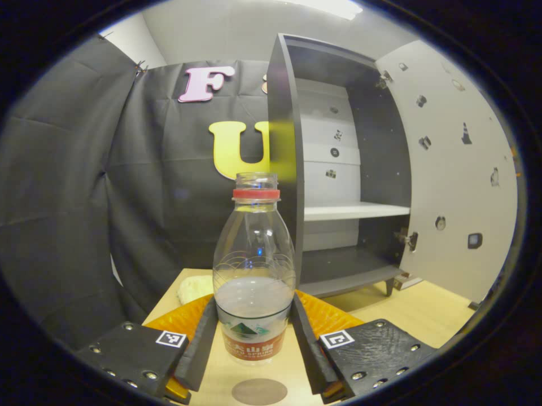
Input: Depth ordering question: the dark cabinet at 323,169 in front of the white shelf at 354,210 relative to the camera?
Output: No
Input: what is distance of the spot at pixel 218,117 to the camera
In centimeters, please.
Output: About 74.0 cm from the camera.
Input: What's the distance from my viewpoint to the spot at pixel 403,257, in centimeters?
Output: Depth: 43.3 cm.
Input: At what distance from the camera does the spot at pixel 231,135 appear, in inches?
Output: I'd say 29.4 in.
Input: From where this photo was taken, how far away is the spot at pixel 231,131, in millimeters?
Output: Somewhere near 748 mm.
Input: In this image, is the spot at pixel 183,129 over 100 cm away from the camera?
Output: No
